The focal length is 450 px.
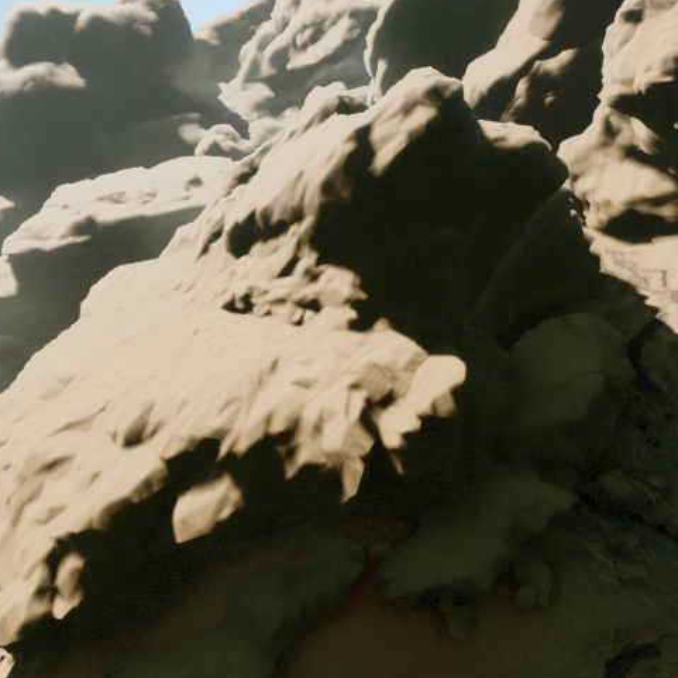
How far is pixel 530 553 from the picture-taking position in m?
11.5

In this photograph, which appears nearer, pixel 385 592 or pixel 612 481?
pixel 385 592

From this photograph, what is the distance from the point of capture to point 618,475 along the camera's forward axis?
12649 mm

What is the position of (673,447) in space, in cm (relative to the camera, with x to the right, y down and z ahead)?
(939, 314, 1365)

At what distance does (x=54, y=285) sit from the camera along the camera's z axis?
4258 cm

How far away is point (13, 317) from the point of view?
147 ft

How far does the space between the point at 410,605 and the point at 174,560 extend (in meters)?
6.28

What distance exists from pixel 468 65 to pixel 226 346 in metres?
32.7

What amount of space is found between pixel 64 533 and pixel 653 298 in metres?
24.4

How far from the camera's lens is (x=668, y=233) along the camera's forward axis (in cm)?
2544

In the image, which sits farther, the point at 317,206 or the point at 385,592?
the point at 317,206

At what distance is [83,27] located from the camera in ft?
254

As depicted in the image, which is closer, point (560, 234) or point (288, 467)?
point (288, 467)

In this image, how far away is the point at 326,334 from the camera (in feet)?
40.7

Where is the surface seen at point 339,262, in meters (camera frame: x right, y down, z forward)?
(-0.07, -2.17, 13.34)

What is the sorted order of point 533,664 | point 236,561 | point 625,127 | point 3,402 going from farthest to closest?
point 625,127
point 3,402
point 236,561
point 533,664

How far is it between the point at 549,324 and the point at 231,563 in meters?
14.0

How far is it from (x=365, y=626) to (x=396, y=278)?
891 centimetres

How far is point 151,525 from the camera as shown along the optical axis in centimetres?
1102

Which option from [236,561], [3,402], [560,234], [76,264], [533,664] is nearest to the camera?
[533,664]

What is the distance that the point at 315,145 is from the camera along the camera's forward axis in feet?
47.1

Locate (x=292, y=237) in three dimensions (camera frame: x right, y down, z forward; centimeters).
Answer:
(-152, -314, 1428)

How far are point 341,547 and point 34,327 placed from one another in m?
50.0
